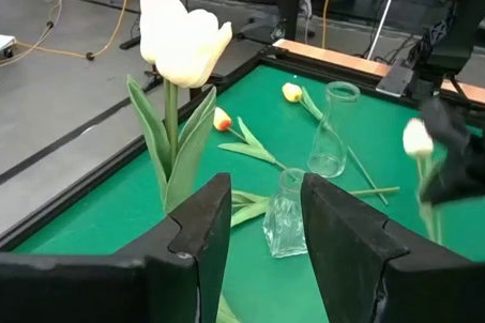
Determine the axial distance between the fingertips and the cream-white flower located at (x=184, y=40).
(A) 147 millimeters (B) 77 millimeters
(B) 77 millimeters
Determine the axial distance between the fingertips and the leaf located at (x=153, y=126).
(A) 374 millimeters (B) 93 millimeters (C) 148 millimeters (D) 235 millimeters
(B) 93 millimeters
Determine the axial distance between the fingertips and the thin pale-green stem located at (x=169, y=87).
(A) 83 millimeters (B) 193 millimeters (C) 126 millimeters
(A) 83 millimeters
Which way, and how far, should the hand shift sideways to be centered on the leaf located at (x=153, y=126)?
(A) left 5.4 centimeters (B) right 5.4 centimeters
(A) left 5.4 centimeters
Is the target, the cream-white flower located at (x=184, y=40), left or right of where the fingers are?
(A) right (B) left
(B) left
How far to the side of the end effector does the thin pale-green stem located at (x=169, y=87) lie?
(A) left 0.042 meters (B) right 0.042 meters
(A) left 0.042 meters
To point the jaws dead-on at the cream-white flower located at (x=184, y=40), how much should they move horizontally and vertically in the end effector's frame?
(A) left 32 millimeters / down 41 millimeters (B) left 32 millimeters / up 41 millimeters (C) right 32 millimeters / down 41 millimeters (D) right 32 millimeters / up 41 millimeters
(B) left 32 millimeters / up 41 millimeters
